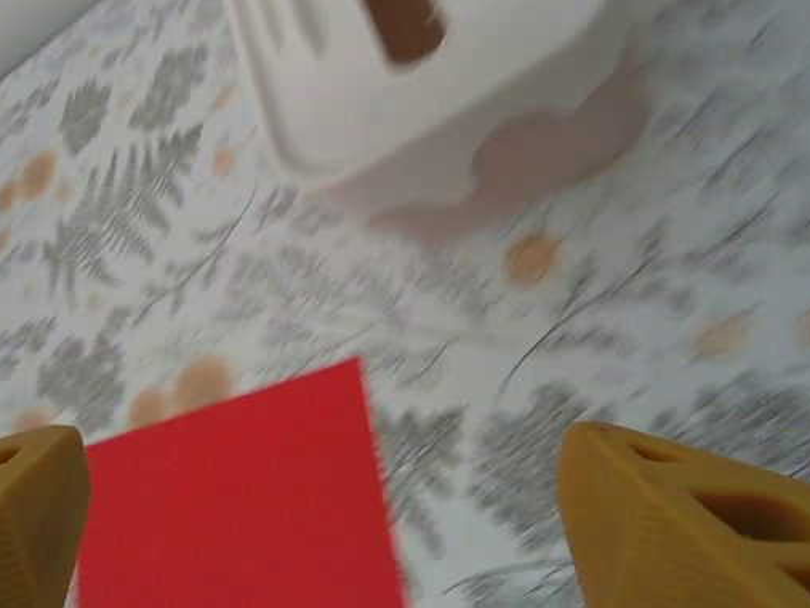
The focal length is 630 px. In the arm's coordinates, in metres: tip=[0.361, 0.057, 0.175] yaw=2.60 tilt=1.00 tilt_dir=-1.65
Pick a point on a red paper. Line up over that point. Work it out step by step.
Red paper: pixel (234, 506)
Going straight down, the gripper lands at: (589, 471)
Offset right in the image ≈ -0.158 m
Offset up in the image ≈ -0.011 m
Image right, in the arm's axes = (cos(yaw), sin(yaw)) = (cos(2.60), sin(2.60)) = (-0.857, 0.516)
Image up, in the arm's axes = (-sin(yaw), cos(yaw)) = (-0.516, -0.857)
Move = offset right * image right + offset up * image up = -0.158 * (-0.857, 0.516) + (-0.011) * (-0.516, -0.857) = (0.141, -0.072) m
New position = tip + move = (0.361, 0.057) + (0.141, -0.072) = (0.502, -0.015) m
Distance to move = sqrt(0.141^2 + (-0.072)^2) = 0.158 m
Lined up to begin with (within 0.02 m)? 0.158 >= 0.02, so no
